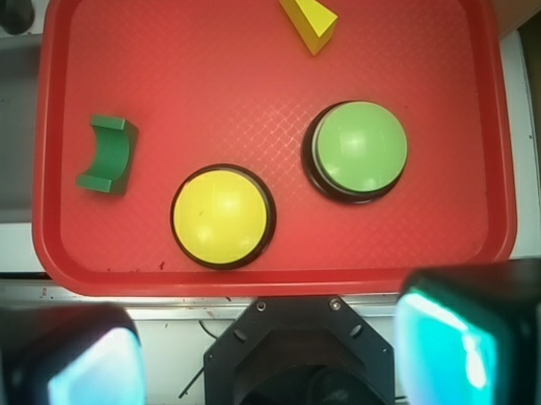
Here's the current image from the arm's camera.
<question>Need depth of the point at x=136, y=267 from the camera. Report lengths in centimetres. Round it. Just the number.</question>
<answer>30</answer>
<question>Measure how far the button @ x=359, y=151 and the point at x=377, y=89 are from each other. Report lengths in centimetres. Round it. Just the number.</question>
<answer>8</answer>
<question>At what distance from the camera does the button @ x=359, y=151 appear? Report lengths in centimetres. Round it. Just the number.</question>
<answer>27</answer>
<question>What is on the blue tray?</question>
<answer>The tray is red, not blue, and it holds two domed buttons and some blocks.</answer>
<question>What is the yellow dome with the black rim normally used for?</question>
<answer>Pressing to trigger something</answer>
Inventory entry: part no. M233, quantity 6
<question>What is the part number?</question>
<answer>M233</answer>
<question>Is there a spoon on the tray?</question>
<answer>No, there is no spoon on the tray.</answer>
